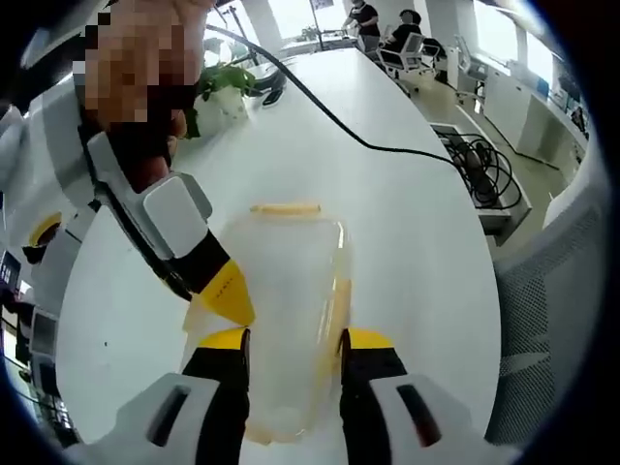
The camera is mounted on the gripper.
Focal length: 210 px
Prompt: Locate a white table and estimate the distance from the camera (centimeters).
Response: (387, 222), 22 cm

Prompt: At which pixel can you see the potted plant, and how far away, in centimeters?
Response: (224, 86), 39 cm

